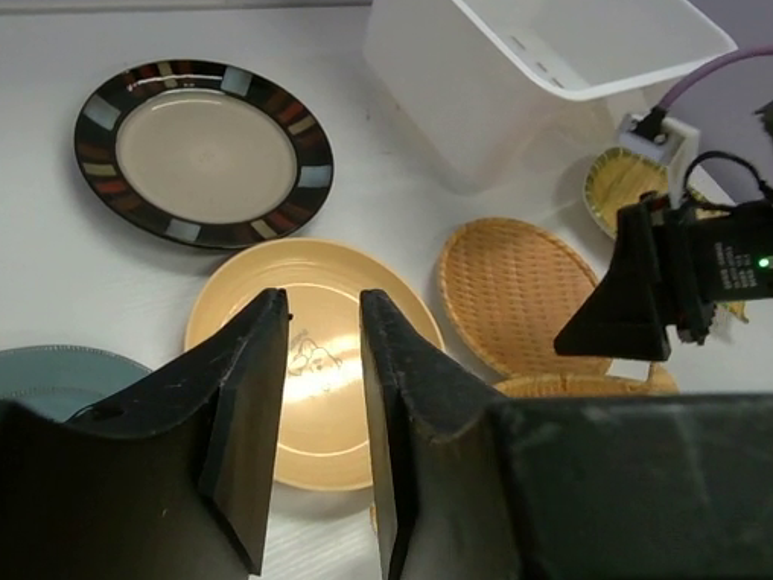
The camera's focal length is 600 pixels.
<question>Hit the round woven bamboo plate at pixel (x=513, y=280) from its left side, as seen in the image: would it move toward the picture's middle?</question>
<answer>No.</answer>
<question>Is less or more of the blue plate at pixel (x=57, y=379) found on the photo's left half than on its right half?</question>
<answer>More.</answer>
